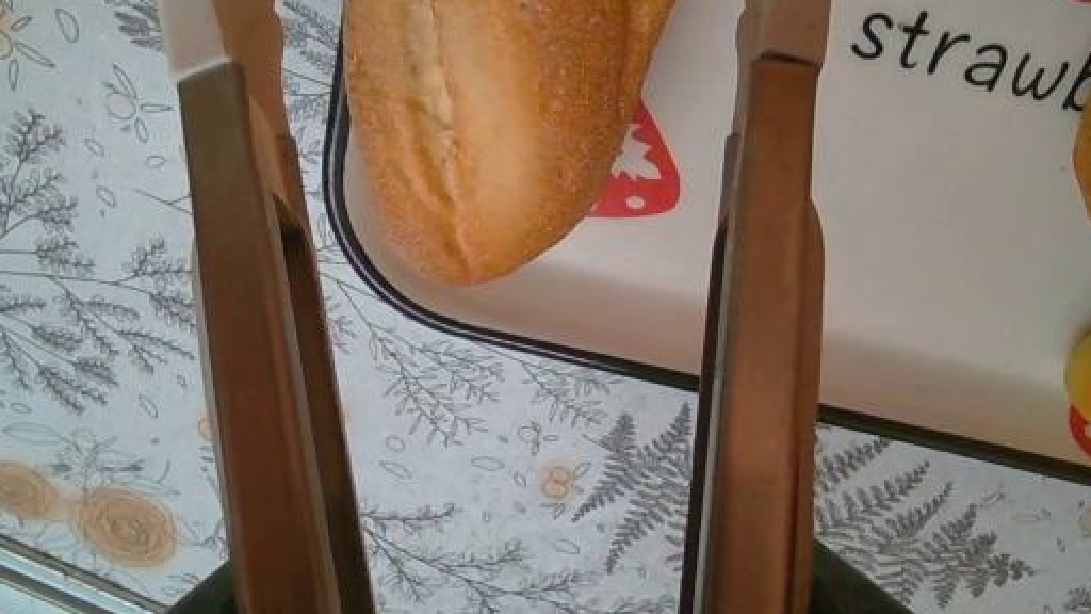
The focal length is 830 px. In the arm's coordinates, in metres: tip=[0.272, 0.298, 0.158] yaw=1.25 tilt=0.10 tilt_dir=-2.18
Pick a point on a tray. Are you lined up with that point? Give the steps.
Tray: at (889, 250)
Spot straight below the gripper: (560, 234)
Gap right in the image ≈ 0.090 m
Gap up in the image ≈ -0.020 m
Image right, in the arm's axes = (cos(yaw), sin(yaw)) = (cos(1.25), sin(1.25)) = (0.315, 0.949)
Image up, in the arm's axes = (-sin(yaw), cos(yaw)) = (-0.949, 0.315)
Move = gap right * image right + gap up * image up = 0.090 * (0.315, 0.949) + (-0.020) * (-0.949, 0.315) = (0.047, 0.079) m
Goal = tip + move = (0.272, 0.298) + (0.047, 0.079) = (0.319, 0.377) m
Distance to move = sqrt(0.047^2 + 0.079^2) = 0.092 m
Lined up (within 0.02 m)? 0.092 >= 0.02, so no
